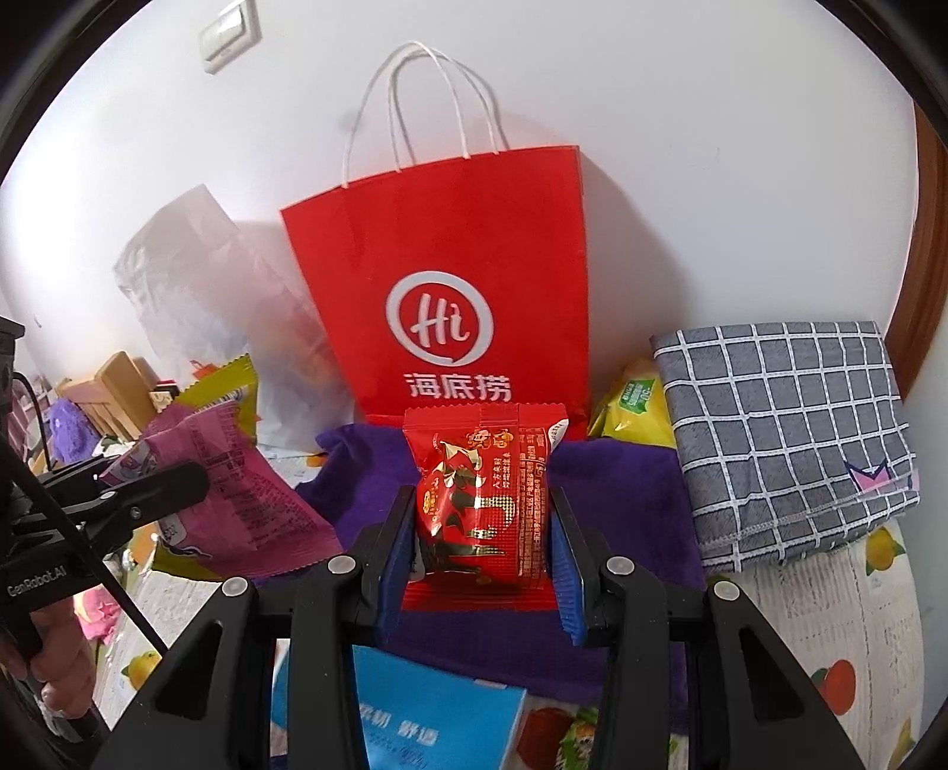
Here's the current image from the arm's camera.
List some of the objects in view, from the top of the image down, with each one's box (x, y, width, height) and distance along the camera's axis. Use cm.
- red paper bag: [282, 146, 306, 280], 24.3 cm
- white plastic bag: [114, 185, 239, 266], 24.6 cm
- yellow snack packet: [161, 354, 97, 88], 15.3 cm
- yellow snack packet: [587, 360, 90, 88], 31.3 cm
- purple cloth: [296, 424, 408, 302], 28.0 cm

